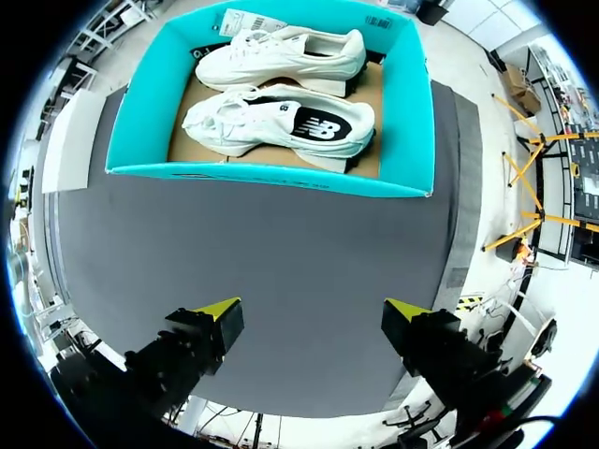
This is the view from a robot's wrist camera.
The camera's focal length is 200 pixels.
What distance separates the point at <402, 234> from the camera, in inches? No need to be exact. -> 13
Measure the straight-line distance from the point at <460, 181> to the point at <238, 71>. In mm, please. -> 458
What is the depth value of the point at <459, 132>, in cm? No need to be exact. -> 30
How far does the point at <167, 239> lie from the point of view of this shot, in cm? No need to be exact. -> 31
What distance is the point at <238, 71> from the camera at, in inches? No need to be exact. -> 8
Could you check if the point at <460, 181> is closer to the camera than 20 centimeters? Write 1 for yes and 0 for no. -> 0
